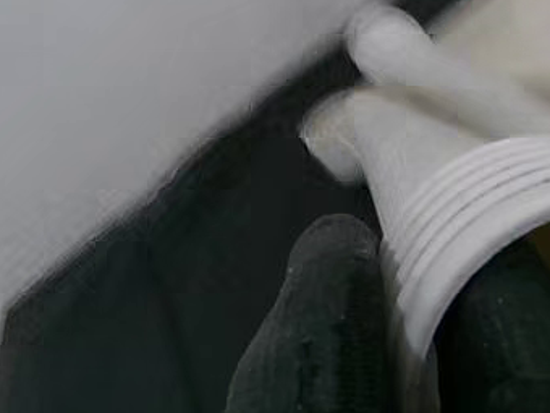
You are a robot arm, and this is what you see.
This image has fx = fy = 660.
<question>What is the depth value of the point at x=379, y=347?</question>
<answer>0.063 m from the camera.</answer>
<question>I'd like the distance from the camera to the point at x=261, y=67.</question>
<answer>Somewhere near 0.642 m.</answer>
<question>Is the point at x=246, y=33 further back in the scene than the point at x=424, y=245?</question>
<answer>Yes</answer>
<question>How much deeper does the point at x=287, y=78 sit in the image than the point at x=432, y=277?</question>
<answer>The point at x=287, y=78 is 0.580 m farther back.</answer>
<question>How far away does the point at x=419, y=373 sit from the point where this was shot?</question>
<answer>About 0.070 m.</answer>
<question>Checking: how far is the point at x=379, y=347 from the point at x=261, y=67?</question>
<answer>Somewhere around 0.598 m.</answer>
